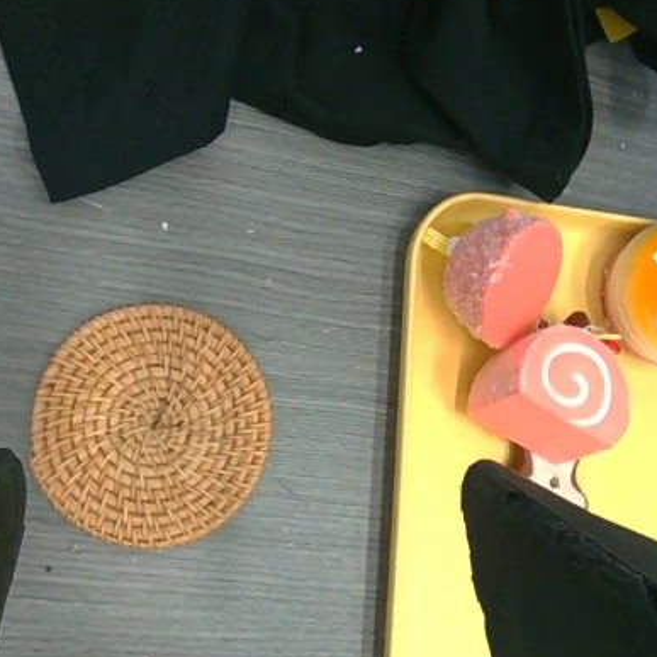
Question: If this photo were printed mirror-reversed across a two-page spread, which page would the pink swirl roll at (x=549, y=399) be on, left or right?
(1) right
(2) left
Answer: (2) left

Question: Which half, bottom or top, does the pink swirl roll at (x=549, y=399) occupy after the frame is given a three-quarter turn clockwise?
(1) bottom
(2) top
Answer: (2) top

